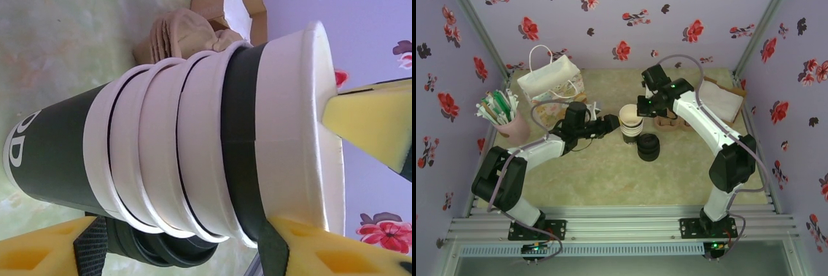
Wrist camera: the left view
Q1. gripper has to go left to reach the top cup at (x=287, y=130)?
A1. No

